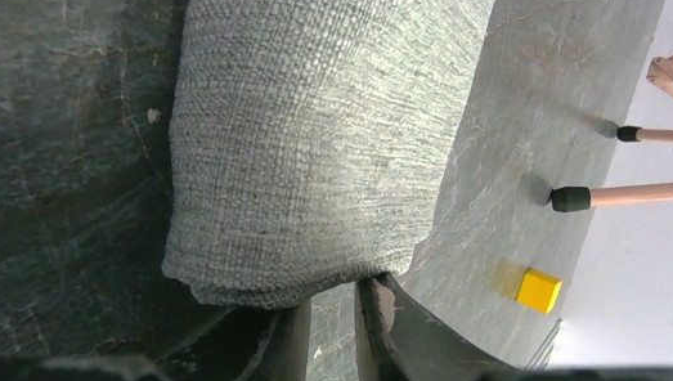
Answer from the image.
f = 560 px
Checking: how far is pixel (407,227) from my camera right now? (in centimeters) Roughly is fine. Tell me briefly.

It's about 13 cm away.

Is the yellow cube at pixel (539,287) nearer to the camera than pixel (232,3), or the other way round? Tell me briefly.

It looks like pixel (232,3) is nearer.

How far back from the lens is pixel (335,173)? (in centimeters) Roughly is fine. Tell me briefly.

Its depth is about 10 cm.

What's the distance to pixel (420,95) from the camera position? (in centimeters) Roughly is fine. Tell me briefly.

Its depth is about 12 cm.

Determine whether pixel (67,40) is positioned at a distance of less than 4 cm from the camera.

no

dist the yellow cube at pixel (539,287) to pixel (67,40)? (in centimeters) Roughly is fine. Tell me briefly.

Around 42 cm, point to point.

